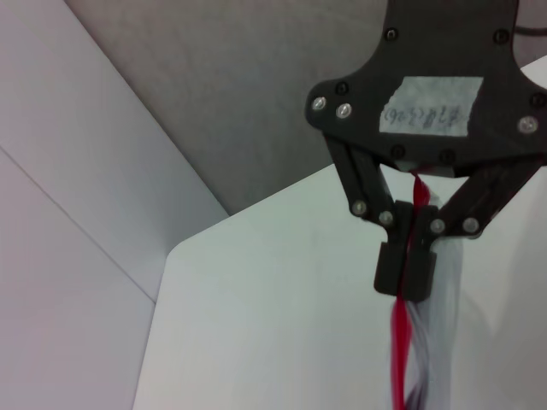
Question: Could you check if the spot at (385, 365) is closer to the camera than 0.28 metres? True or false?
Answer: false

Question: Given the spot at (136, 244) and the spot at (302, 63), return the one closer to the camera. Use a full sentence.
Answer: From the camera's viewpoint, the closer of the spot at (136, 244) and the spot at (302, 63) is the spot at (136, 244).

Question: Need depth of the spot at (181, 140) from the camera. Use a full sentence.
Answer: Measured from the camera, the spot at (181, 140) is 1.009 metres away.

Question: How far does the spot at (302, 63) sit from the spot at (181, 140)? Use a full sentence.
Answer: The estimated distance from the spot at (302, 63) to the spot at (181, 140) is 0.273 metres.

Question: Depth estimate for the spot at (214, 30), please. Use a full sentence.
Answer: In camera coordinates, the spot at (214, 30) has a depth of 0.891 metres.

Question: Which sits further from the lens, the spot at (135, 344) or the spot at (223, 214)? Use a full sentence.
Answer: Of the spot at (223, 214) and the spot at (135, 344), the more remote from the camera is the spot at (223, 214).

